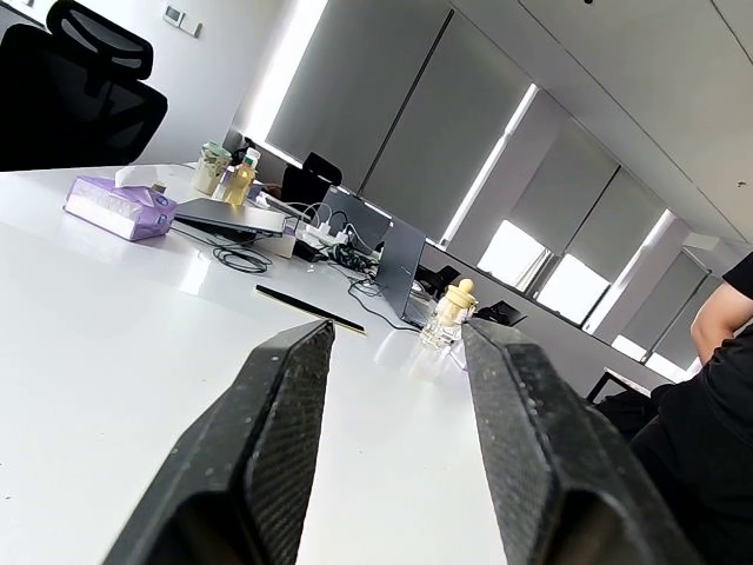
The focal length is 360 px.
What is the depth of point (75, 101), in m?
1.252
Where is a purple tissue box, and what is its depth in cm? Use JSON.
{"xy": [134, 212], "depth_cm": 52.4}
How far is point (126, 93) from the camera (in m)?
1.327
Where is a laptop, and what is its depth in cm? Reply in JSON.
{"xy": [404, 240], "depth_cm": 101.9}
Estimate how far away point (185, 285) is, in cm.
49.6
